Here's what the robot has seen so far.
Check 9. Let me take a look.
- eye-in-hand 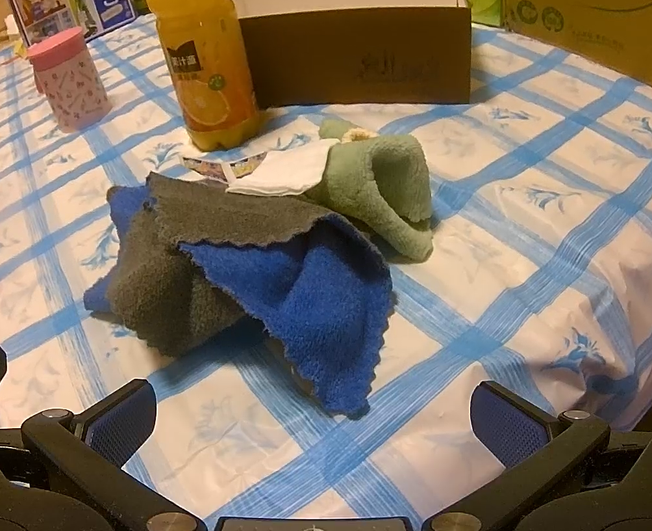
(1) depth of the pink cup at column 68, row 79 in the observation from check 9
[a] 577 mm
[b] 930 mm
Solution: [a]
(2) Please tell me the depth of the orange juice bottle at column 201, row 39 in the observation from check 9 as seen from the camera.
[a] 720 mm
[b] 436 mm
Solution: [b]
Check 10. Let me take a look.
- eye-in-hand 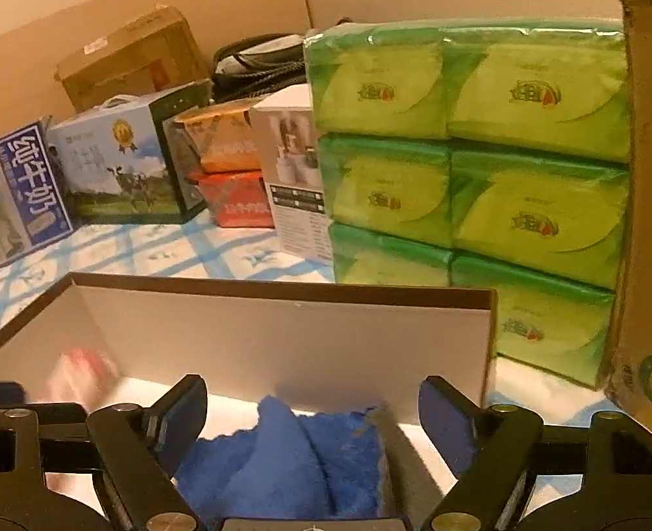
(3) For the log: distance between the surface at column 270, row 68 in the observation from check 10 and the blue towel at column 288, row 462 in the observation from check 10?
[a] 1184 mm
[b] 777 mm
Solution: [a]
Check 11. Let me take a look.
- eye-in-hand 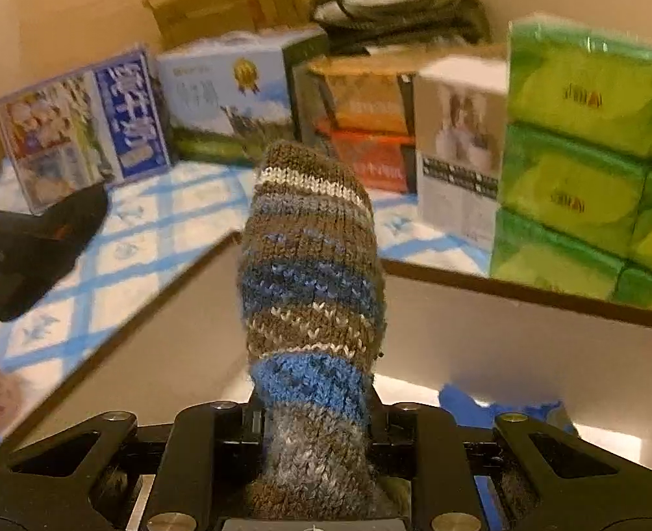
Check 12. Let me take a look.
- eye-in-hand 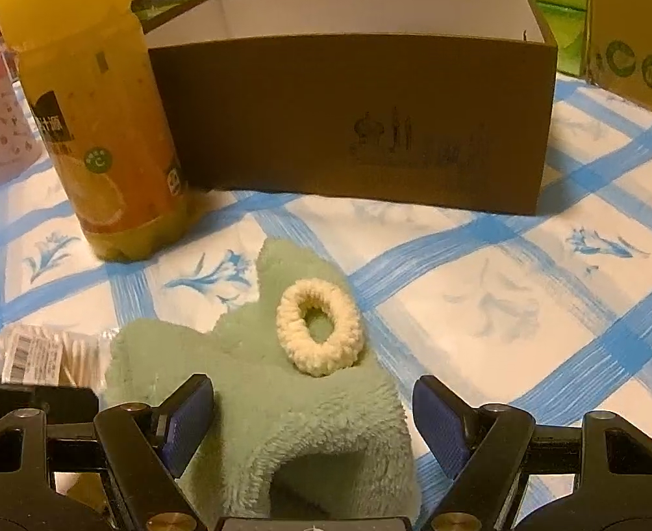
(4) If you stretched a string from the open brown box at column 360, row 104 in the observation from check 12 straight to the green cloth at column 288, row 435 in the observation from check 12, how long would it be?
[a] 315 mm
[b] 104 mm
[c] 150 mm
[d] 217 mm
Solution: [d]
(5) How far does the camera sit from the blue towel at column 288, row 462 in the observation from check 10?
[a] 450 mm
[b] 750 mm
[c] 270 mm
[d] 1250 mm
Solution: [c]
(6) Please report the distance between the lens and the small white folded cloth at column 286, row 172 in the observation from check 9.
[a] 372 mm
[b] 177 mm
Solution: [a]
